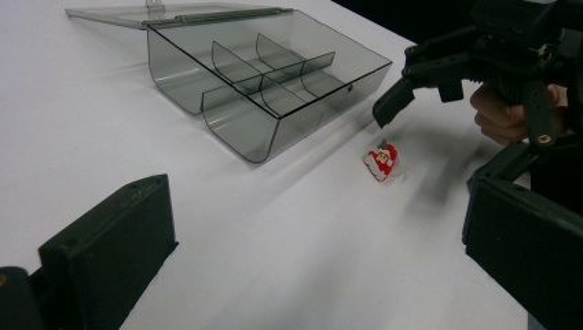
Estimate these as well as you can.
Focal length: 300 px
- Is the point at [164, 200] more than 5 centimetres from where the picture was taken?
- Yes.
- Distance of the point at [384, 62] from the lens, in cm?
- 29.3 centimetres.
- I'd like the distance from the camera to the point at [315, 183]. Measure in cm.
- About 20.6 centimetres from the camera.
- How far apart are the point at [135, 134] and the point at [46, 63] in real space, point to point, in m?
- Around 0.097 metres.
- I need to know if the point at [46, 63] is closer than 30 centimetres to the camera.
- Yes.
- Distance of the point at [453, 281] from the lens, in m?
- It's about 0.180 metres away.
